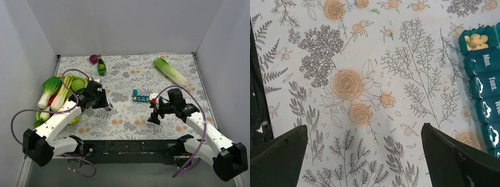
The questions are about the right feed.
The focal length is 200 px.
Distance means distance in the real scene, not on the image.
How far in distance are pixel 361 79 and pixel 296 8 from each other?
0.442ft

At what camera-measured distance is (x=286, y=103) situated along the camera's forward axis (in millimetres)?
258

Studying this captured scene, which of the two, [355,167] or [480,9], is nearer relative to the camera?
[355,167]

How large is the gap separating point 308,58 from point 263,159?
0.667ft

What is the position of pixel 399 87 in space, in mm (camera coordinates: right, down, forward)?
(31, -8, 263)

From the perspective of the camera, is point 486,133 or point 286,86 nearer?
point 486,133

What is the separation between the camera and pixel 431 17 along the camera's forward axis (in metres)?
0.279

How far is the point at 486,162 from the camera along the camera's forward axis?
0.081 m

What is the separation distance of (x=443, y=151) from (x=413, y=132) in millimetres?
146

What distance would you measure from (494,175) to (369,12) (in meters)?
0.257

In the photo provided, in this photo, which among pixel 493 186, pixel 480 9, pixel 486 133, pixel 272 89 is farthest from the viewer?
pixel 480 9

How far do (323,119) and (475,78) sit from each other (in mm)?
192

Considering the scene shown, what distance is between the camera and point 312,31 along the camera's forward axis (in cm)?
27.4

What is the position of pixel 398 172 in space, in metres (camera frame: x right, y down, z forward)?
(0.029, 0.097, 0.246)

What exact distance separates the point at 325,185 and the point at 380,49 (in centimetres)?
18.6

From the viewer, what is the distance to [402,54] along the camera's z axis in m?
0.270

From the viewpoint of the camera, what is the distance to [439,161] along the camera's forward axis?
0.377 feet

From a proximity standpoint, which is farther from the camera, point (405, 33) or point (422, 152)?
point (405, 33)

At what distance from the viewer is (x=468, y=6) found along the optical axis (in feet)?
0.924

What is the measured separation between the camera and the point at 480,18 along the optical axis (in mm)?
279

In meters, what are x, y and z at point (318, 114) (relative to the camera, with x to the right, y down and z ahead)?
(-0.072, 0.027, 0.256)

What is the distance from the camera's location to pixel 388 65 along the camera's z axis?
26.7 cm

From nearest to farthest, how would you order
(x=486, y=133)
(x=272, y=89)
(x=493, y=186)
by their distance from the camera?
(x=493, y=186), (x=486, y=133), (x=272, y=89)
